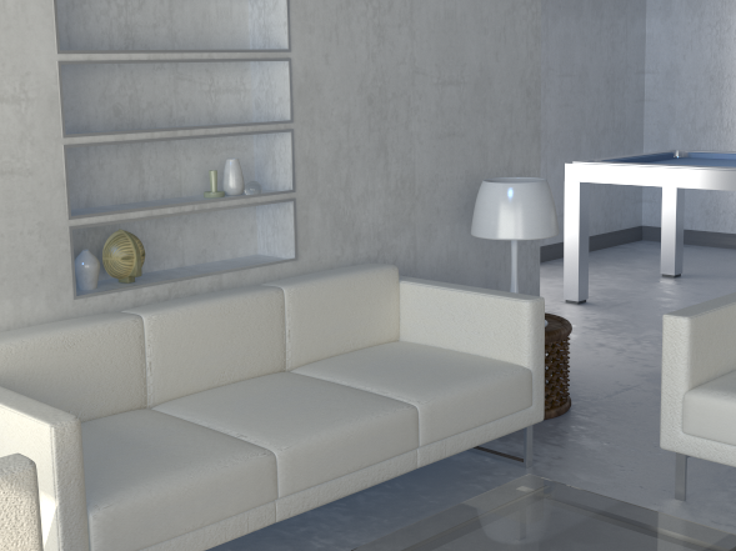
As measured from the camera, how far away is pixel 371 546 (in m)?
2.78

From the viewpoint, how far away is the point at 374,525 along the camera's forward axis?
3386 millimetres

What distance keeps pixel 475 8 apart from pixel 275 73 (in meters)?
1.08

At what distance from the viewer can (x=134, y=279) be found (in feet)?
12.1

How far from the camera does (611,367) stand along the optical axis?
5117 mm

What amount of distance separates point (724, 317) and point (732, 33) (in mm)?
5123

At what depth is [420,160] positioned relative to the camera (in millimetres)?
4502

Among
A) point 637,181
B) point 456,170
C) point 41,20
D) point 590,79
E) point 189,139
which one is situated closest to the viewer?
point 41,20

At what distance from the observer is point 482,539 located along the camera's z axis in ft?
9.24

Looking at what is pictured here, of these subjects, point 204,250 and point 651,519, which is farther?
point 204,250

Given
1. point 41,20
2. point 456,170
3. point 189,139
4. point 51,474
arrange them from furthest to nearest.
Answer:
point 456,170 > point 189,139 > point 41,20 > point 51,474

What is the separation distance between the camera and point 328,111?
13.5 feet

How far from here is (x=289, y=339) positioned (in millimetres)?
3785

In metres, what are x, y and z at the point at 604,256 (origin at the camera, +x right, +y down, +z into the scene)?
(1.72, -0.14, 8.12)

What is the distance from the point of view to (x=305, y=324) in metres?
3.82

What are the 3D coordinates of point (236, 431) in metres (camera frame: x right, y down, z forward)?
(-0.37, 0.44, 3.13)

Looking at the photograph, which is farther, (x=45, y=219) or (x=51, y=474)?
(x=45, y=219)

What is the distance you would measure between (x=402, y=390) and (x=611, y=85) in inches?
214

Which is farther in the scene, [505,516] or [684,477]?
[684,477]

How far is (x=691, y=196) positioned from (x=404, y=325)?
16.4 feet

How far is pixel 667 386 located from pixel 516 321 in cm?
55

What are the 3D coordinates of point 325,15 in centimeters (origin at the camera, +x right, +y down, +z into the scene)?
(-16, -95, 405)

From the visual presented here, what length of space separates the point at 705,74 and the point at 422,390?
5668 millimetres
